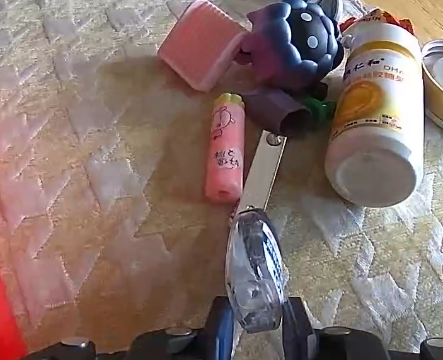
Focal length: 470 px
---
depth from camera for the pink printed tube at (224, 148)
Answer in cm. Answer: approx. 21.5 centimetres
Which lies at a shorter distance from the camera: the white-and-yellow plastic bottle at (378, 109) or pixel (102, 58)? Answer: the white-and-yellow plastic bottle at (378, 109)
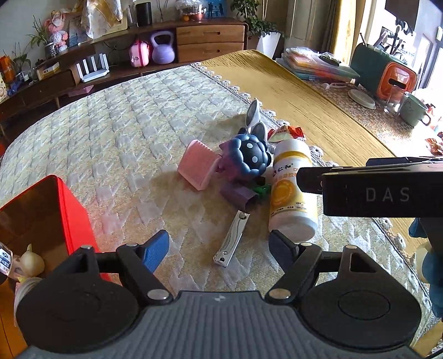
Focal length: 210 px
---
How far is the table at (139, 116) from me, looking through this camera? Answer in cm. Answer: approx. 31.7 centimetres
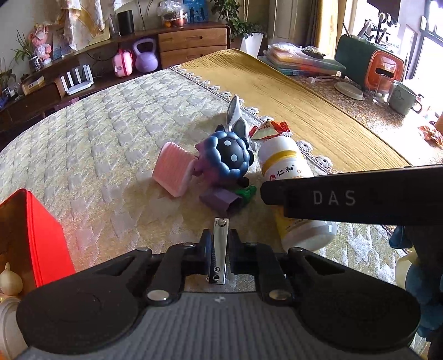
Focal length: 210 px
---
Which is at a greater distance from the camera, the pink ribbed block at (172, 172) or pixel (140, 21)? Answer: pixel (140, 21)
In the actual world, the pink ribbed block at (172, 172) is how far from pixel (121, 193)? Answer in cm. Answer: approx. 6.3 centimetres
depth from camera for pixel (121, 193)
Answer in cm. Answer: approx. 20.3 centimetres
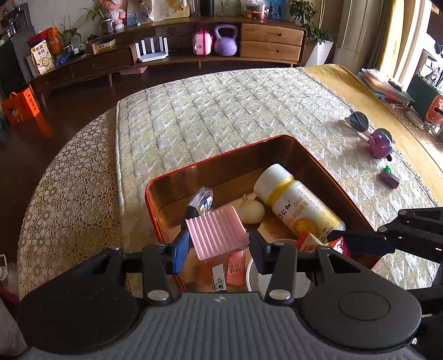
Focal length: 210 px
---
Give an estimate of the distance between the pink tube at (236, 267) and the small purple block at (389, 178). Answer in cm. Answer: approx. 29.6 centimetres
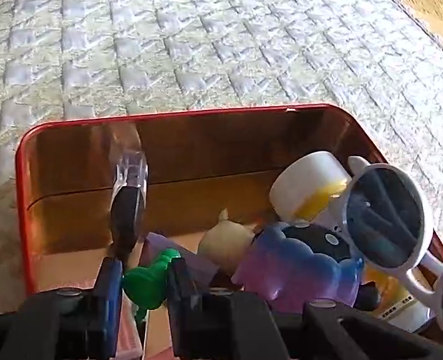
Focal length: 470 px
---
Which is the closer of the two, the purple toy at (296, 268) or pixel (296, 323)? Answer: pixel (296, 323)
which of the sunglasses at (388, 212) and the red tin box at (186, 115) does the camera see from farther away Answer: the red tin box
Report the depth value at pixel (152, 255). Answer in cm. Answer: approx. 21.1 centimetres
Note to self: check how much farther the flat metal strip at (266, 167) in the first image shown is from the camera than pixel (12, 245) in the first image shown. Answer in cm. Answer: approx. 3.0 centimetres
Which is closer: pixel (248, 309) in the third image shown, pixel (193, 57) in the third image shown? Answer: pixel (248, 309) in the third image shown
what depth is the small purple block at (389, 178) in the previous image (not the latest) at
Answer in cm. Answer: approx. 26.3 centimetres
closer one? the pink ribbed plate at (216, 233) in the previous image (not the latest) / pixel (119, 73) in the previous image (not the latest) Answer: the pink ribbed plate at (216, 233) in the previous image (not the latest)
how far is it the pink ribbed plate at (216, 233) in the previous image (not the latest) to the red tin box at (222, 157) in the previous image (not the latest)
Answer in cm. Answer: approx. 9.5 centimetres
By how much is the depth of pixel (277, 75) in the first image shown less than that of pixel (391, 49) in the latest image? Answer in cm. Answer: 23.6 centimetres
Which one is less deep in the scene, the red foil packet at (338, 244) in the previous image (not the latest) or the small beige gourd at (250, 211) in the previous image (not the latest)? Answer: the red foil packet
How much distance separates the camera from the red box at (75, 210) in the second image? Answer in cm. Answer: approx. 16.3 centimetres
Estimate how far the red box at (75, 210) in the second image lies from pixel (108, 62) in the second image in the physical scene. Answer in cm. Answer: approx. 178.5 centimetres
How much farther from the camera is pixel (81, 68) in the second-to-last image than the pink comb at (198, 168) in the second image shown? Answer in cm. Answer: 101.3 centimetres
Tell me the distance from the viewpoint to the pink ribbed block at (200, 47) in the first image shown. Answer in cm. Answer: approx. 24.9 centimetres
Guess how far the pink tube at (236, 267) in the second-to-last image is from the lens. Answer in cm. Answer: approx. 18.3 centimetres
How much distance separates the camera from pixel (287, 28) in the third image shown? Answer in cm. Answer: approx. 120.5 centimetres
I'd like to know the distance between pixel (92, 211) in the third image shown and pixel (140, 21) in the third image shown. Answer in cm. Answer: approx. 176.5 centimetres
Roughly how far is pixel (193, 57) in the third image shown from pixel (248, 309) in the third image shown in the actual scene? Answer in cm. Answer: approx. 158.9 centimetres
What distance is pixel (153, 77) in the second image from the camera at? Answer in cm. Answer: approx. 41.9 centimetres
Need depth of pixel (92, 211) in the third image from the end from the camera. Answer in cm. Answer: approx. 18.7 centimetres
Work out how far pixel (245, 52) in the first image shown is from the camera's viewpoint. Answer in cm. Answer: approx. 24.6 centimetres
